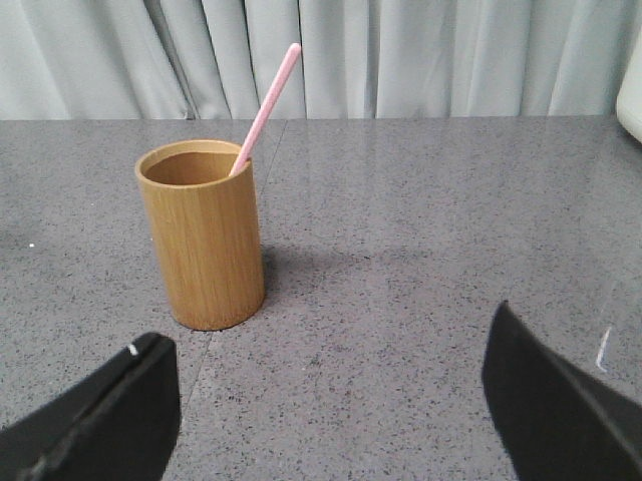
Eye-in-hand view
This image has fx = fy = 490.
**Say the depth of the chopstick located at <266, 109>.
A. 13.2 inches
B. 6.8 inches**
A.

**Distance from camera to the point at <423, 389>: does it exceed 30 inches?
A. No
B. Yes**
A.

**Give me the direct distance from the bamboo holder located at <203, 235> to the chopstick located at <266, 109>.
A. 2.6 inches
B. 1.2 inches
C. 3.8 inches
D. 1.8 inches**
C.

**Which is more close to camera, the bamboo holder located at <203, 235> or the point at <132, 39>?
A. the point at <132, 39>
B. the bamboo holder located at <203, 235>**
B.

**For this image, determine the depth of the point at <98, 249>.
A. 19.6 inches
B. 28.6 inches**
A.

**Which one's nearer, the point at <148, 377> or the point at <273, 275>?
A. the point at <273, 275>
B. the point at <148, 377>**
B.

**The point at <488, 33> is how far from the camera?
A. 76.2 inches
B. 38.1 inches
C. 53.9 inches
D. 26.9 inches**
D.

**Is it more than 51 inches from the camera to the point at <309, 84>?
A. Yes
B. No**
B.

